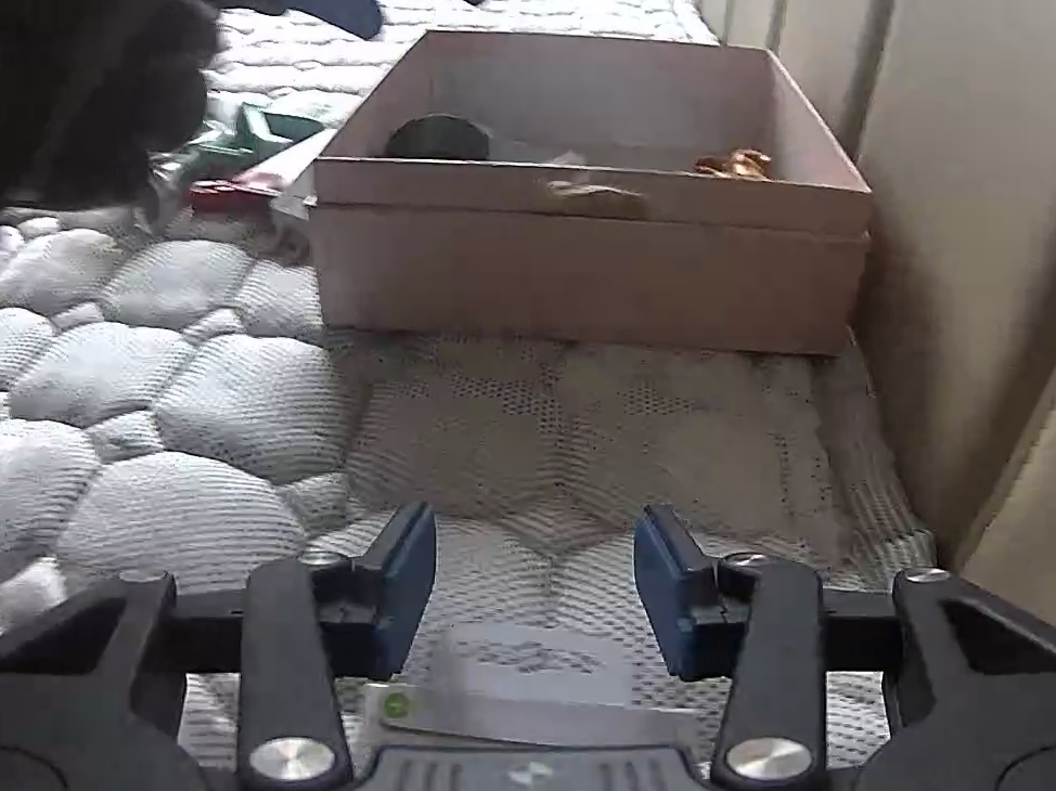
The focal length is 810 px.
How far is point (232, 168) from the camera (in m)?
0.405
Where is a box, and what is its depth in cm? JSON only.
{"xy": [625, 248], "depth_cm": 27.9}
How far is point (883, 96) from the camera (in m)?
0.300
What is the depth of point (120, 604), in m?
0.079
